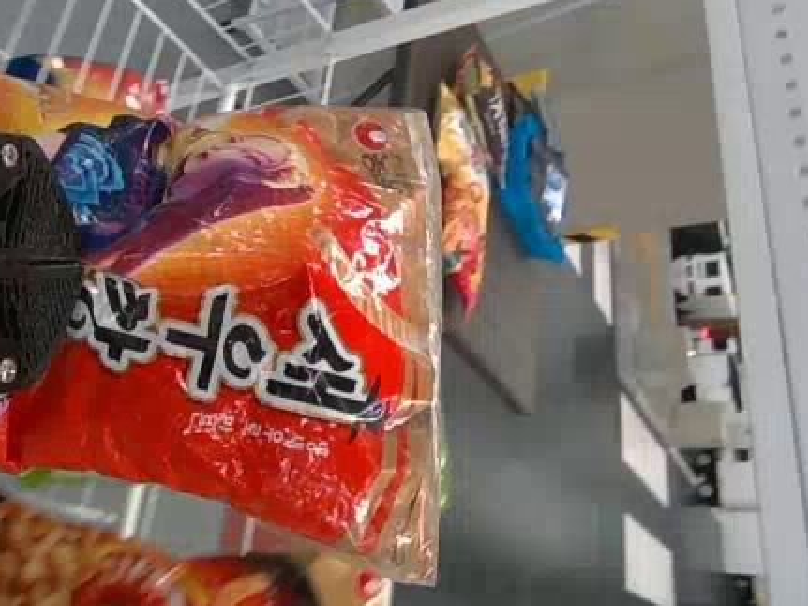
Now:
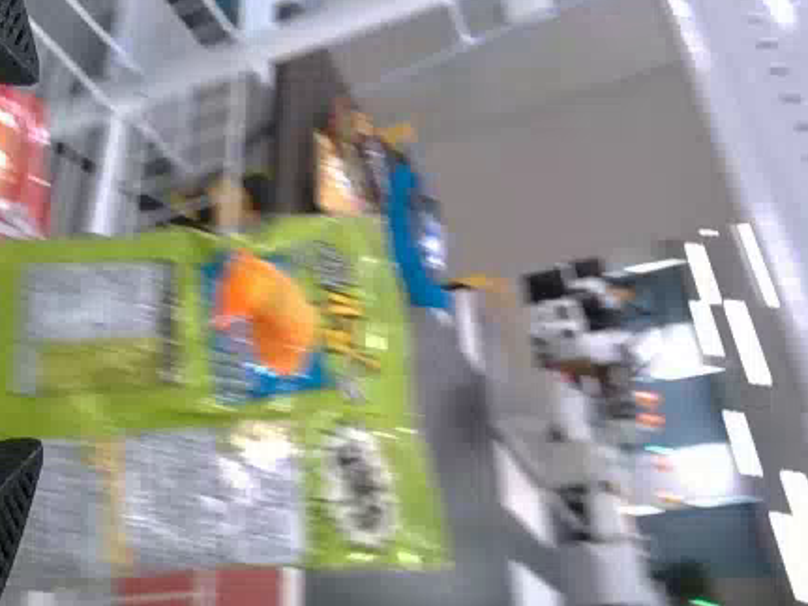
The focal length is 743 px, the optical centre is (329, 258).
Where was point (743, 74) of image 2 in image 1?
[760, 111]
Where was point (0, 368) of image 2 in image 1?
hidden
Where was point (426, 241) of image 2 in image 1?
[550, 194]
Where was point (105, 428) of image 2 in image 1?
hidden
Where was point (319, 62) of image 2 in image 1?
hidden
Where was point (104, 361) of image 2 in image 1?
hidden
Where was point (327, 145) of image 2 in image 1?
[451, 97]
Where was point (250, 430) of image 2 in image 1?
hidden
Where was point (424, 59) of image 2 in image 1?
[567, 5]
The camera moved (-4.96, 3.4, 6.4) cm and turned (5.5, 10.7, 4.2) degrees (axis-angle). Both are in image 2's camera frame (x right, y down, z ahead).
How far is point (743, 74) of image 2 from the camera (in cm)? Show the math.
Same point in image 1: (760, 111)
Lens distortion: small
Without the rotation = (760, 111) rotated by (-5.5, -10.7, -4.2) degrees = (578, 170)
Parallax in x = 578 − 743 = -165 px
Pixels from centre = 578 − 329 = 249 px
Depth = (focal length × move right − pixels from centre × move ahead) ÷ parallax = (743 × (-4.96) − 249 × 6.4) ÷ (-165) = (-3685.28 − 1593.6) ÷ (-165) = -5278.88 ÷ (-165) = 32.0 cm
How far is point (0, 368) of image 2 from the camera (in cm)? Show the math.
Same point in image 1: hidden, so can't triangulate
Estimated depth ≈ 29.8 cm
